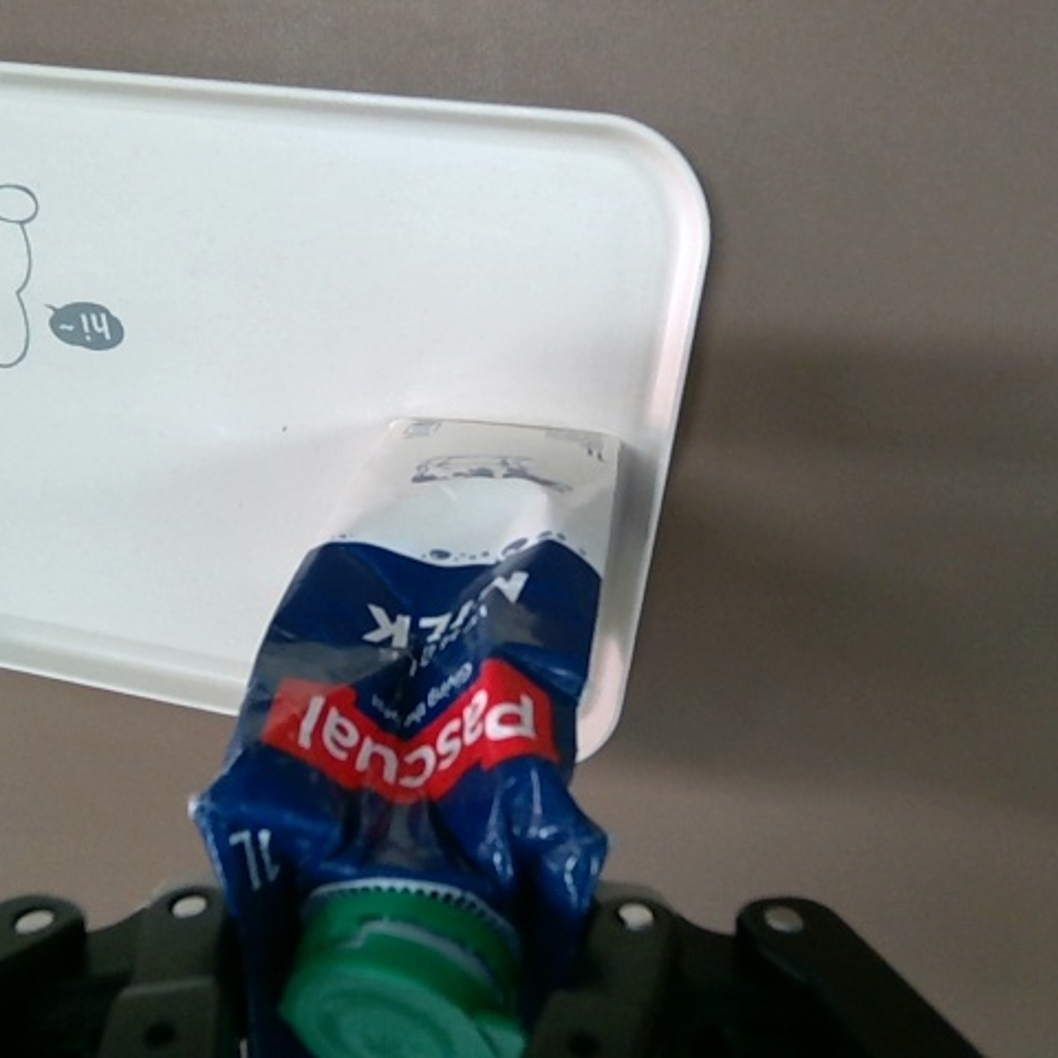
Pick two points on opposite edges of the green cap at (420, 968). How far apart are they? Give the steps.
Real size ≈ 2.8 cm
Opposite edges: (294, 968), (519, 968)
Size in pixels = 519 - 294 = 225 px
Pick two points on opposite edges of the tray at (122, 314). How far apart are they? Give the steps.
Real size ≈ 22.6 cm
Opposite edges: (176, 701), (247, 88)
Size in pixels = √((247 - 176)² + (701 - 88)²) = 617 px
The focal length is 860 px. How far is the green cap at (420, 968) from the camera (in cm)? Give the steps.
Depth = focal length × real size / size in pixels = 860 × 2.8 / 225 = 10.7 cm
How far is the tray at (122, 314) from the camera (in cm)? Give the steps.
Depth = focal length × real size / size in pixels = 860 × 22.6 / 617 = 31.5 cm
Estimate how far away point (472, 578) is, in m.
0.15
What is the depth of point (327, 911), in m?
0.11
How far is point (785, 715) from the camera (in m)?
0.30
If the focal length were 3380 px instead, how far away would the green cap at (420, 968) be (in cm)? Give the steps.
Depth = focal length × real size / size in pixels = 3380 × 2.8 / 225 = 42.1 cm
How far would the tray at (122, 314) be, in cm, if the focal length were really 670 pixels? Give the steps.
Depth = focal length × real size / size in pixels = 670 × 22.6 / 617 = 24.5 cm
